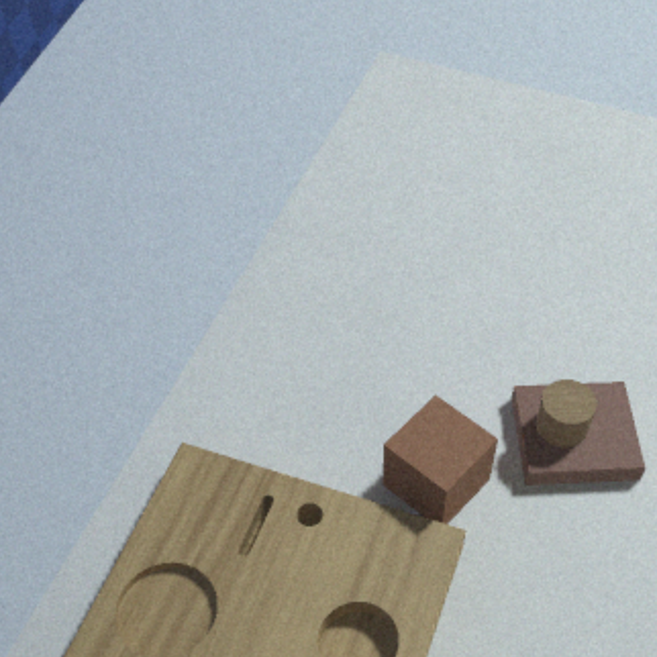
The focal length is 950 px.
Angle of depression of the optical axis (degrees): 51°
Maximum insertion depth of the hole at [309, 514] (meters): 0.011 m
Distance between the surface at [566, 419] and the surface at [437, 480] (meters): 0.076 m
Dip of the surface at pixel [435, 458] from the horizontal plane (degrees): 0°
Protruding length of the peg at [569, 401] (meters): 0.022 m
